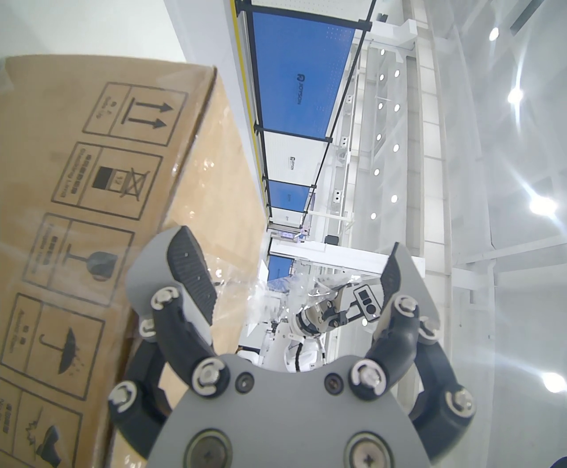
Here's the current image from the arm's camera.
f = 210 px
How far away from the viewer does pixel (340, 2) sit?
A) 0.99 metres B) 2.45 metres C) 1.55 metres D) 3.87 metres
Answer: C
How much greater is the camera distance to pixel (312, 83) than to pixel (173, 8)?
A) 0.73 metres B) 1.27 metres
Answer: B
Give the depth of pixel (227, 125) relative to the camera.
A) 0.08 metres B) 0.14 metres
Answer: B
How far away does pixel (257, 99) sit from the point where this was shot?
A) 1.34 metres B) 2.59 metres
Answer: B
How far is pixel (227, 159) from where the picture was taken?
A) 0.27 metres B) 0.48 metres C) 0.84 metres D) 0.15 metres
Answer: D
